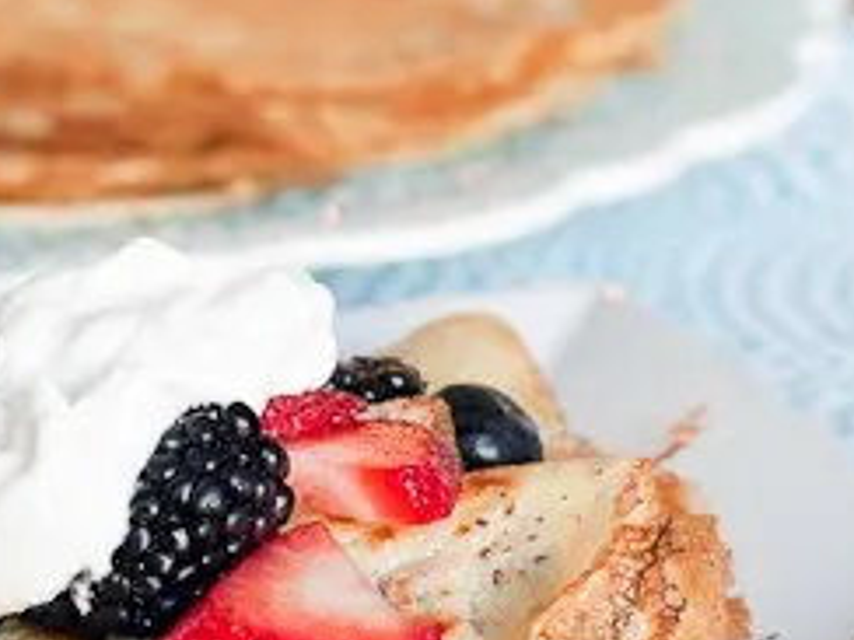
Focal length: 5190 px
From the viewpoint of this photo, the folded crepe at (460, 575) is 780 millimetres away.
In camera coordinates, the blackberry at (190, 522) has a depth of 759 millimetres.
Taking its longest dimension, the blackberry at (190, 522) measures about 39 millimetres.
